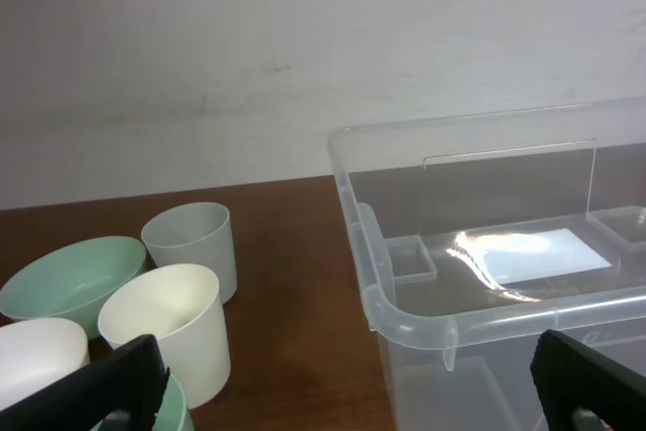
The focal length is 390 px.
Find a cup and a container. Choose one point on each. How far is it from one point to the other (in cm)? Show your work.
Cup: at (196, 220), depth ≈ 37.5 cm
Container: at (538, 222), depth ≈ 45.2 cm
Offset across the image ≈ 36.8 cm
Depth offset = 45.2 - 37.5 = 7.7 cm
Distance = √(offset across the image² + depth offset²) = √(36.8² + 7.7²) = 37.6 cm
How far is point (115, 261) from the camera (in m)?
0.422
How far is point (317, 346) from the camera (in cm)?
32.1
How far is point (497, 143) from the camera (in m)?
0.401
